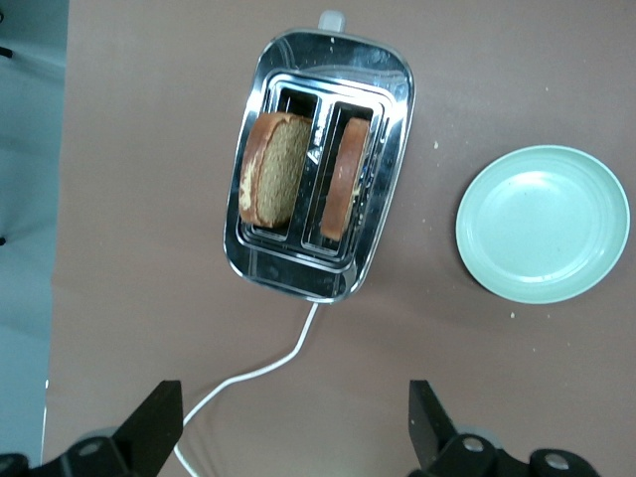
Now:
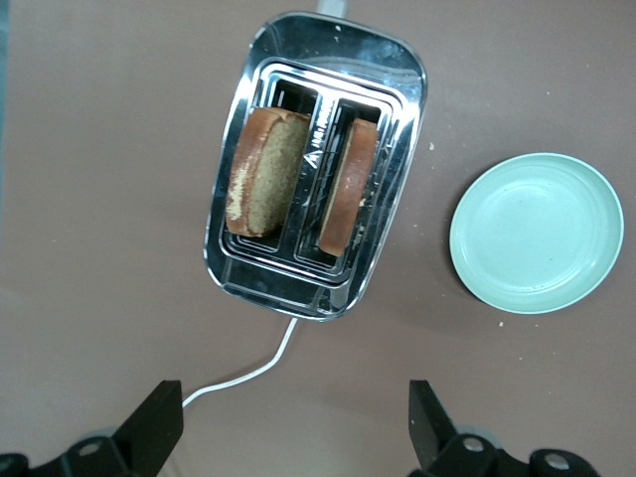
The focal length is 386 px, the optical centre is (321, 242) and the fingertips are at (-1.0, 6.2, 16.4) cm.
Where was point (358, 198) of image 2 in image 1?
[350, 185]
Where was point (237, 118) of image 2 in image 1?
[248, 124]
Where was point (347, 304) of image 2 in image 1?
[350, 287]
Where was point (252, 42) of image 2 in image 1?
[261, 56]
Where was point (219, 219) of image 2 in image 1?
[235, 212]
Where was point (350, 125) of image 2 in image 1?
[346, 124]
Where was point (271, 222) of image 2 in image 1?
[282, 214]
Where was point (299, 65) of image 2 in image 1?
[300, 74]
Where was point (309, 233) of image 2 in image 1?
[315, 223]
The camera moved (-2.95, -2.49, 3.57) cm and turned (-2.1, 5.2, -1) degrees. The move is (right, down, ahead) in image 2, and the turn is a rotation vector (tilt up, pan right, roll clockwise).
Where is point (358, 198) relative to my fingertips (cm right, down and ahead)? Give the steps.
Same point in image 1: (350, 185)
Lens distortion: small
Corrected for the turn = (350, 185) rotated by (2.1, -5.2, 1) degrees = (316, 171)
Shift in x = 316 − 358 = -42 px
Pixels from centre = 316 − 321 = -5 px
Depth = (focal length × move right − pixels from centre × move ahead) / shift = (386 × (-2.95) − (-5) × 3.57) / (-42) = (-1138.7 − (-17.85)) / (-42) = -1120.85 / (-42) = 26.7 cm
Right of the camera = (x − centre x) × depth / focal length = (358 − 321) × 26.7 / 386 = 2.6 cm
Down from the camera = (y − centre y) × depth / focal length = (198 − 242) × 26.7 / 386 = -3.0 cm
Offset = (right, down, depth) − fingertips = (2.6, -3.0, 26.7) − (-1.0, 6.2, 16.4) = (3.6, -9.2, 10.3) cm
Would the fingertips close on that exact spot? no
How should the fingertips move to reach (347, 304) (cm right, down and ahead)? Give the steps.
Same point in image 1: (350, 287)
Lens distortion: small
Corrected for the turn = (350, 287) rotated by (2.1, -5.2, 1) degrees = (314, 273)
Shift in x = 314 − 347 = -33 px
Pixels from centre = 314 − 321 = -7 px
Depth = (focal length × move right − pixels from centre × move ahead) / shift = (386 × (-2.95) − (-7) × 3.57) / (-33) = (-1138.7 − (-24.99)) / (-33) = -1113.71 / (-33) = 33.7 cm
Right of the camera = (x − centre x) × depth / focal length = (347 − 321) × 33.7 / 386 = 2.3 cm
Down from the camera = (y − centre y) × depth / focal length = (304 − 242) × 33.7 / 386 = 5.4 cm
Offset = (right, down, depth) − fingertips = (2.3, 5.4, 33.7) − (-1.0, 6.2, 16.4) = (3.3, -0.8, 17.3) cm
Would the fingertips close on that exact spot? no
